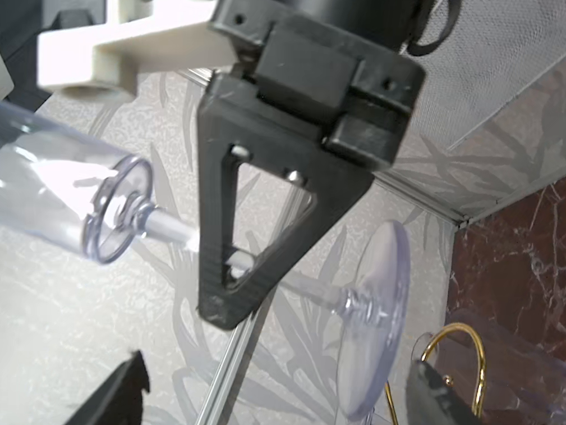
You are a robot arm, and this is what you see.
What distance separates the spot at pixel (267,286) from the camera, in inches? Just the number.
5.8
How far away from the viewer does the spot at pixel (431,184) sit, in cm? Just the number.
92.6
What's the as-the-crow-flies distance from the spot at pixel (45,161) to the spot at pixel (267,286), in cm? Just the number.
9.5
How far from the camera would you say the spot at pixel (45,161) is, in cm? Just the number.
14.0
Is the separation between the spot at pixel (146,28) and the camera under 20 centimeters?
yes
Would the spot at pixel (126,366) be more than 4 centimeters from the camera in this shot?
yes
